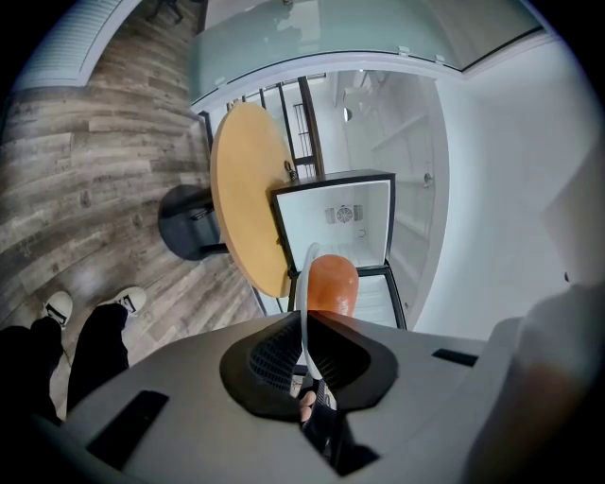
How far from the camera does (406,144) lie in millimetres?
2433

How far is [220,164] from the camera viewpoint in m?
0.291

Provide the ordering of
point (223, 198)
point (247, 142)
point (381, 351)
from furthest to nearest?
point (247, 142) > point (223, 198) > point (381, 351)

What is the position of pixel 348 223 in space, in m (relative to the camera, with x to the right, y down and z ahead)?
(0.244, -0.094, 0.755)

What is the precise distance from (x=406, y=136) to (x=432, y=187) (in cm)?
136.5

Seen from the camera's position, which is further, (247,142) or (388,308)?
(388,308)

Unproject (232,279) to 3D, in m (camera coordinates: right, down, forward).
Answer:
(-0.698, 0.378, 1.286)

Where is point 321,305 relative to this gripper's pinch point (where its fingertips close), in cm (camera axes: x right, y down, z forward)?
(0.8, 0.3, 0.7)

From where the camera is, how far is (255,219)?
0.449 metres

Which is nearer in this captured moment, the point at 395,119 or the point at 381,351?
the point at 381,351

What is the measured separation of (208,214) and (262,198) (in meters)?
0.855

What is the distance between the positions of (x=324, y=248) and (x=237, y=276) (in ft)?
3.402

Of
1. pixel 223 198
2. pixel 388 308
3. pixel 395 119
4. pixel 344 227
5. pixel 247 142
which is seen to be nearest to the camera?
pixel 223 198

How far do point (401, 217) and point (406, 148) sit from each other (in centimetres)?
164.6

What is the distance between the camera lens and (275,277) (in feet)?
1.817

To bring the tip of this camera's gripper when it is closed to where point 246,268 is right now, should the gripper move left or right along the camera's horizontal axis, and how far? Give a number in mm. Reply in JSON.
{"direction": "left", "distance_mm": 165}

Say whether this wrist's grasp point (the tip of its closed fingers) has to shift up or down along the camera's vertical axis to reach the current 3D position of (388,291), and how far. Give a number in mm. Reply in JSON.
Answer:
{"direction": "down", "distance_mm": 153}

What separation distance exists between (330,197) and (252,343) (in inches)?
28.05

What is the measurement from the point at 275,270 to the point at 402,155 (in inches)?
146.05

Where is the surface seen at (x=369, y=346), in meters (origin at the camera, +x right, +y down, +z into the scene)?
(0.032, 0.052, 0.057)

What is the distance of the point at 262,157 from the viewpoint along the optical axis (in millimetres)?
520

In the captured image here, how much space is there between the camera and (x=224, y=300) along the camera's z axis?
1.140 m

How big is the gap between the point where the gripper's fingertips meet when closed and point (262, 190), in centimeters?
49.3

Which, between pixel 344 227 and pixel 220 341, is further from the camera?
pixel 344 227

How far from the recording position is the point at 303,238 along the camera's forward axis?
83.9 centimetres

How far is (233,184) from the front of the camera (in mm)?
340

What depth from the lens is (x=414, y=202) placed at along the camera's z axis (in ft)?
8.731
